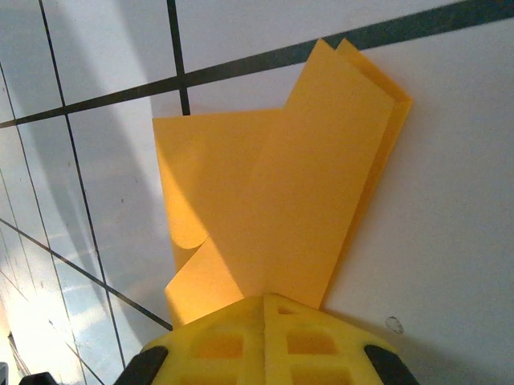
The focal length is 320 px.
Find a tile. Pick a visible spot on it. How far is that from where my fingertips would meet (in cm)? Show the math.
Where the fingertips would meet: pixel (263, 312), depth ≈ 9.3 cm
Tile: pixel (46, 143), depth ≈ 19.2 cm
Ahead = object depth - fingertip depth = 19.2 - 9.3 = 9.9 cm
Right of the fingertips ≈ -13.0 cm
Down from the fingertips ≈ -6.6 cm
Distance = √(ahead² + right² + down²) = √(9.9² + (-13.0)² + (-6.6)²) = 17.6 cm
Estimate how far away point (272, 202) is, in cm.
7.9
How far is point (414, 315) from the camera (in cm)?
6.5
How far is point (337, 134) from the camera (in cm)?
6.4
